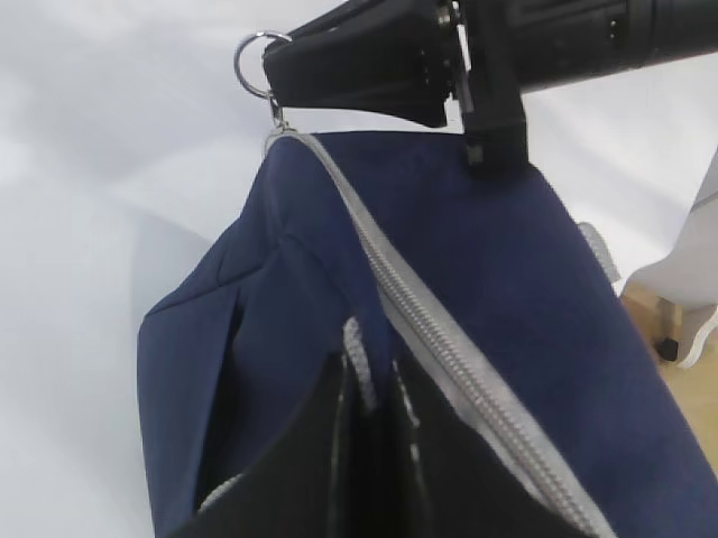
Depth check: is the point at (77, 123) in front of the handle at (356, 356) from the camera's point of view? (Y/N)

N.

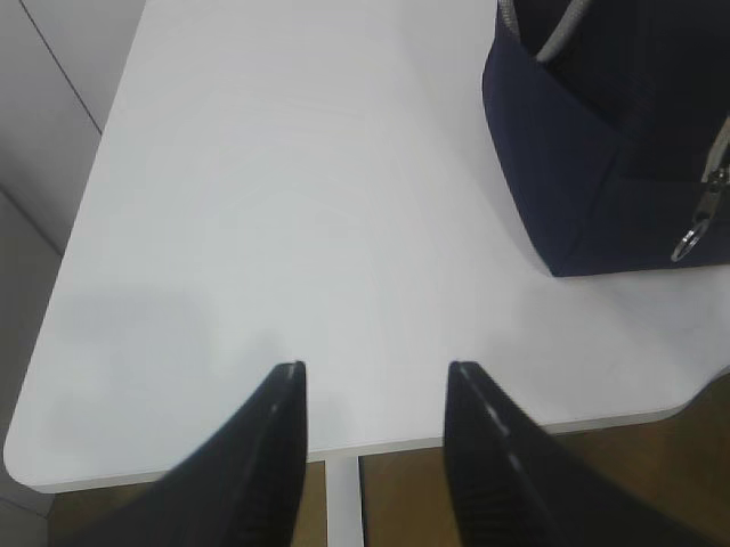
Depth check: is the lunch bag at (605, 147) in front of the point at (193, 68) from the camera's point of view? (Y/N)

Y.

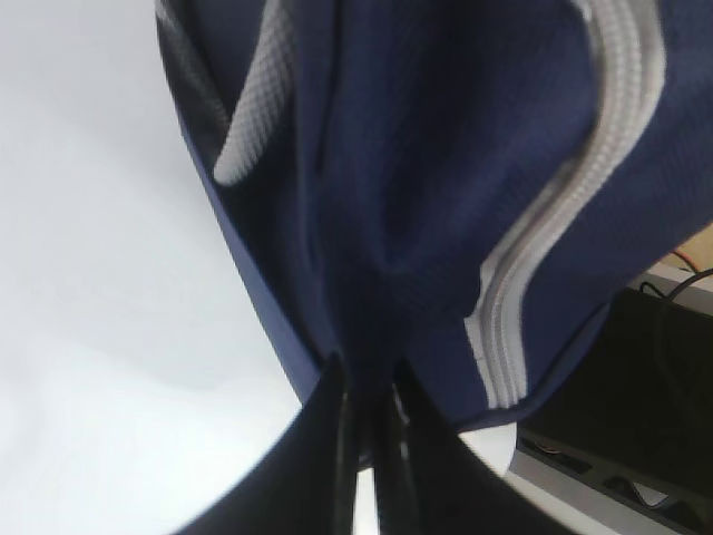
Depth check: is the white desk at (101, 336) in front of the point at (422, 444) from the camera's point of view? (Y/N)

N.

